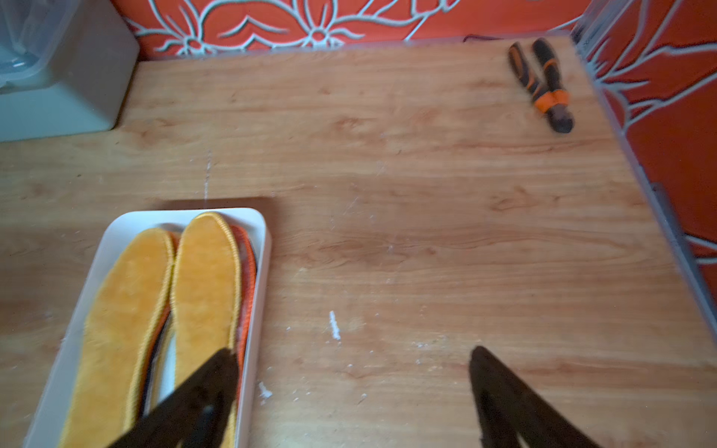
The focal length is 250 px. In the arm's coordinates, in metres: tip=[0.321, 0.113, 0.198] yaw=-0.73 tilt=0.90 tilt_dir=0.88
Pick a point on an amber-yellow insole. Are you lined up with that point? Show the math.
Amber-yellow insole: at (130, 301)
Going straight down, the gripper lands at: (361, 350)
Offset right in the picture: about -0.238 m
Offset up in the picture: about 0.042 m
Picture right, in the arm's axes = (cos(yaw), sin(yaw)) = (cos(-0.73), sin(-0.73)) = (0.745, -0.667)
Picture up, in the arm's axes = (-sin(yaw), cos(yaw)) = (0.667, 0.745)
Move = offset right * picture right + offset up * picture up = -0.238 * (0.745, -0.667) + 0.042 * (0.667, 0.745) = (-0.149, 0.190) m
Target = tip + move = (0.321, 0.113) + (-0.149, 0.190) = (0.172, 0.303) m
Distance to move = sqrt((-0.149)^2 + 0.190^2) = 0.241 m
Lined up (within 0.02 m)? 0.241 >= 0.02, so no
